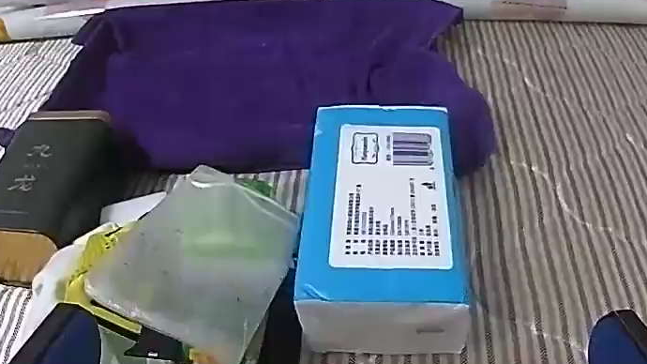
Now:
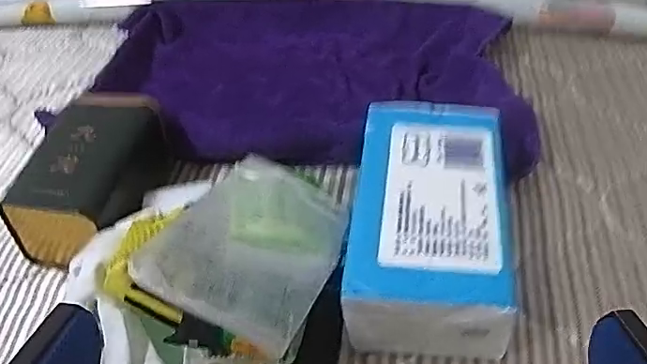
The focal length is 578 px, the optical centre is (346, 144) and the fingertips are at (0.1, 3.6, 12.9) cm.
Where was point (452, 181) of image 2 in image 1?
[401, 179]
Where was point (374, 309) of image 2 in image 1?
[328, 311]
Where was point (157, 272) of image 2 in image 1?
[113, 287]
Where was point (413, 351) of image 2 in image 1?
[371, 350]
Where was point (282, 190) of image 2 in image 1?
[233, 199]
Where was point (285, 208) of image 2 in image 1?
[236, 216]
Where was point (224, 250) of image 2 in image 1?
[179, 261]
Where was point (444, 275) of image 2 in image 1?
[396, 274]
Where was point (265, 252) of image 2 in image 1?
[218, 261]
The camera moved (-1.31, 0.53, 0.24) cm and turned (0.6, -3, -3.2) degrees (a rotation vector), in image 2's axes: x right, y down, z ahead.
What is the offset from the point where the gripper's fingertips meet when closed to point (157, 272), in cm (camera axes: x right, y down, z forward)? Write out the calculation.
In image 1: (113, 287)
Lens distortion: too large to triangulate
Depth ≈ 26.2 cm
Right of the camera ≈ -9.1 cm
Down from the camera ≈ 6.1 cm
From the fingertips = (right, down, depth) - fingertips = (-9.1, 6.1, 26.2) - (0.1, 3.6, 12.9) = (-9.2, 2.5, 13.3) cm
Would closing now pinch that exact spot? no
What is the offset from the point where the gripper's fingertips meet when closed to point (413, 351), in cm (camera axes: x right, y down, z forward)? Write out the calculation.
In image 1: (371, 350)
Lens distortion: too large to triangulate
Depth ≈ 30.6 cm
Right of the camera ≈ 3.7 cm
Down from the camera ≈ 11.5 cm
From the fingertips = (right, down, depth) - fingertips = (3.7, 11.5, 30.6) - (0.1, 3.6, 12.9) = (3.6, 7.9, 17.7) cm
Would closing now pinch that exact spot? no
